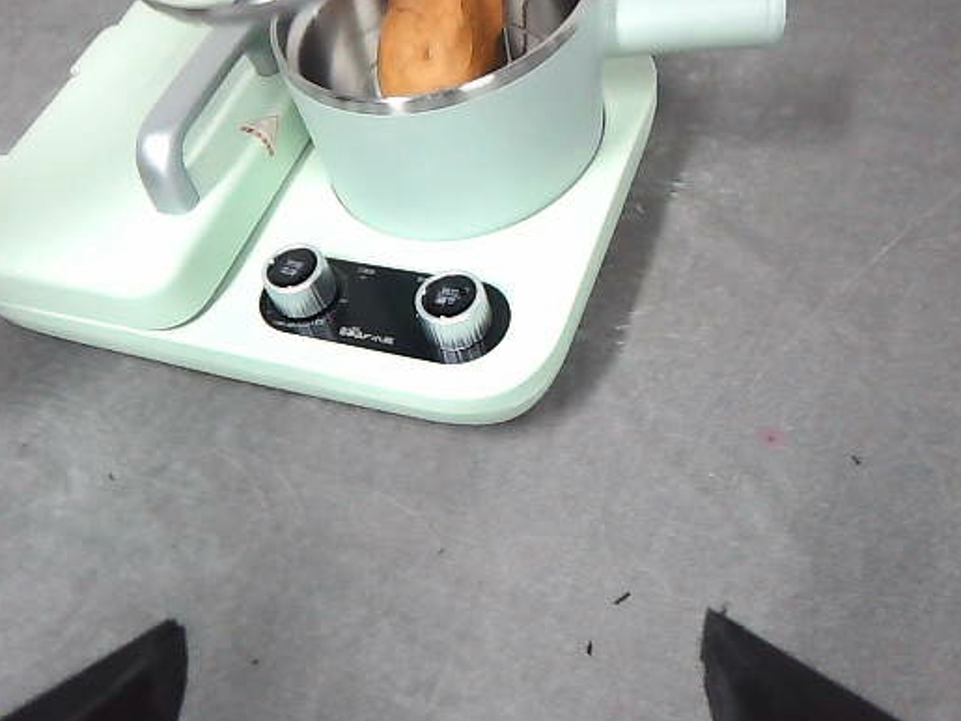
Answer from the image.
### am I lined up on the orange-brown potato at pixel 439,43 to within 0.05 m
No

